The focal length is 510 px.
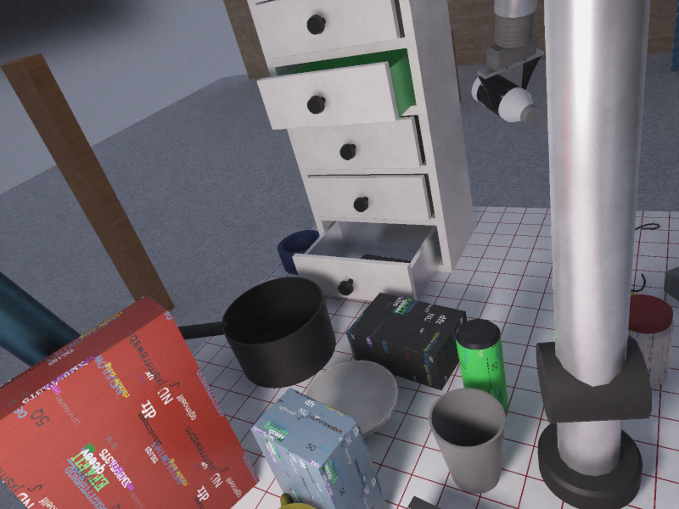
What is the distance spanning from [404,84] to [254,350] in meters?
0.459

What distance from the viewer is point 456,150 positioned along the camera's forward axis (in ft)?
3.021

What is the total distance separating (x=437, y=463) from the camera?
24.93 inches

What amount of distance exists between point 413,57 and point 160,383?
559 millimetres

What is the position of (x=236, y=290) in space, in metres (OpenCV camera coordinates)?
(-0.453, 0.159, 2.257)

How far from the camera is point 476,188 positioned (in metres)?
2.499

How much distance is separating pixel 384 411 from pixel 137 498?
0.323 m

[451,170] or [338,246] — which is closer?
[451,170]

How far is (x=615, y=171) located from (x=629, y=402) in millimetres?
230

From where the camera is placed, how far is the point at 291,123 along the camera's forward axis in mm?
843

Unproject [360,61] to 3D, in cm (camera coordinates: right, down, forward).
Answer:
(3.6, -33.6, 89.4)

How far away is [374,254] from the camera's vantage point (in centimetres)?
103.5

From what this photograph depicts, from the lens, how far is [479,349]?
1.960 feet

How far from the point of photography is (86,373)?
1.582 feet

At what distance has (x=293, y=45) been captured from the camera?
2.693 ft

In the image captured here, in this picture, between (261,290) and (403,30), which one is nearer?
(403,30)

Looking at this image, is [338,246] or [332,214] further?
[338,246]
